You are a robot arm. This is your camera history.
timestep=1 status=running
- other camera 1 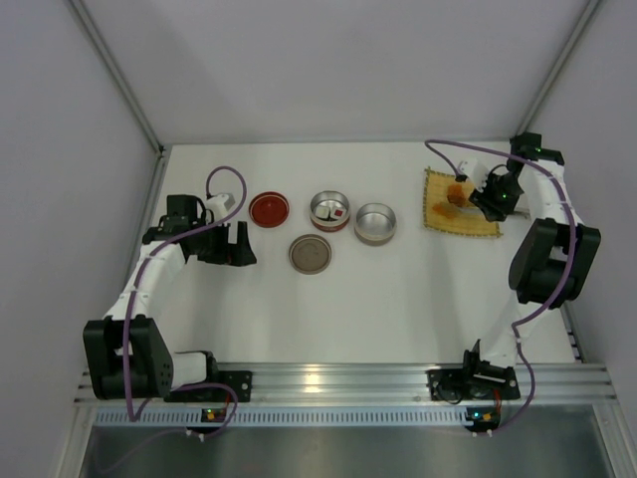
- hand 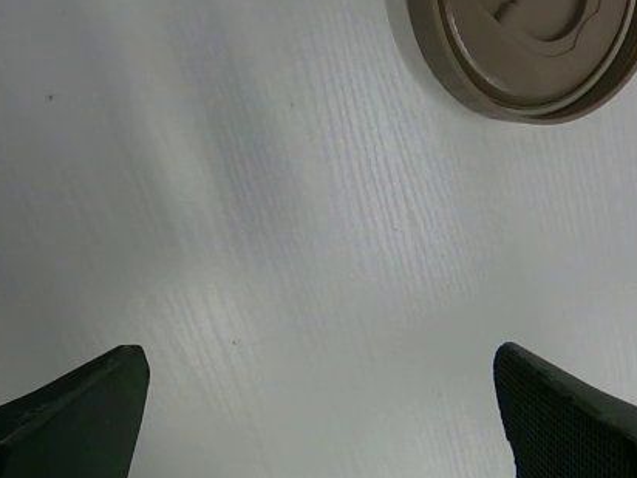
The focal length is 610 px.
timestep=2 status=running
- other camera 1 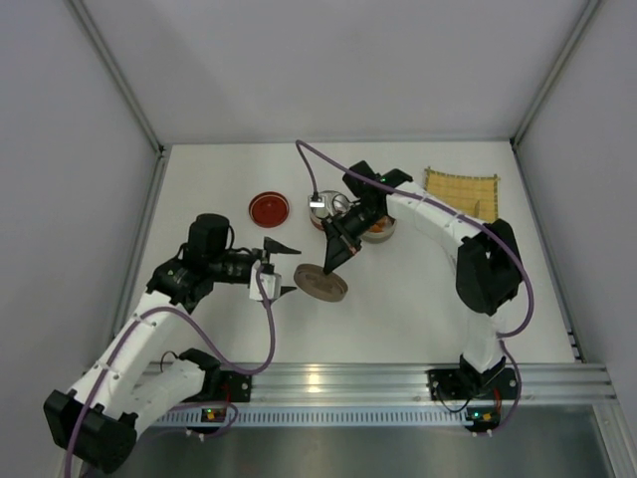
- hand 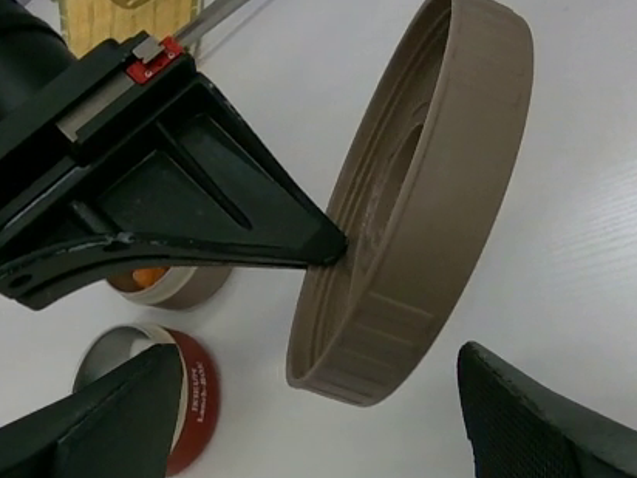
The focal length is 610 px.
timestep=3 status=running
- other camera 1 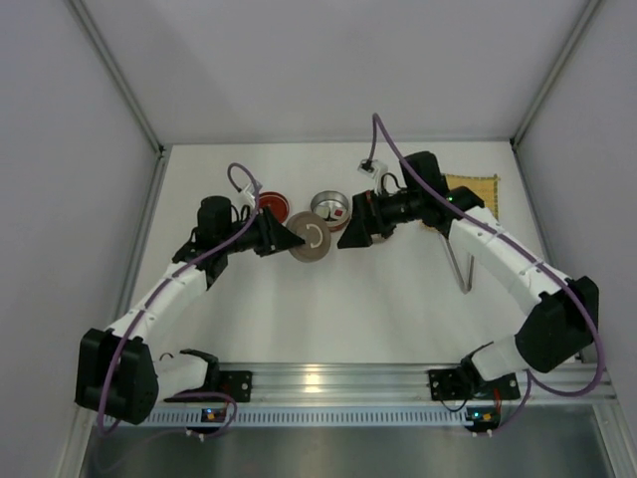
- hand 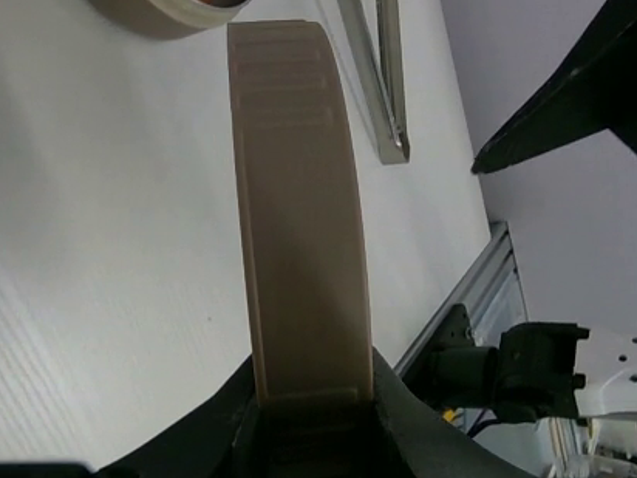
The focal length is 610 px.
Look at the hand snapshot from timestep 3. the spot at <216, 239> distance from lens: 38.6 cm
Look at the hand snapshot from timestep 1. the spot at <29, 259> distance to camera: 21.1 cm
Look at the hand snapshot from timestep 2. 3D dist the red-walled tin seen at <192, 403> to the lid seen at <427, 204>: 33.8 cm
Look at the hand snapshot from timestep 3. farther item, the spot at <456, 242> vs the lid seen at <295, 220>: The spot at <456, 242>
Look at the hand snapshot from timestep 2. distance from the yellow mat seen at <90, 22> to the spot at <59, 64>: 53.4 cm
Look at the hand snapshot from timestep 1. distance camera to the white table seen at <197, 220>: 22.9 cm
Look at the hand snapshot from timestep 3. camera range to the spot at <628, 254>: 78.9 cm
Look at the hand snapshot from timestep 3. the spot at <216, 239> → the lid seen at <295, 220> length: 29.1 cm
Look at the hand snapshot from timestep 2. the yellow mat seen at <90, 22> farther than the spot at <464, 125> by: 56.9 cm
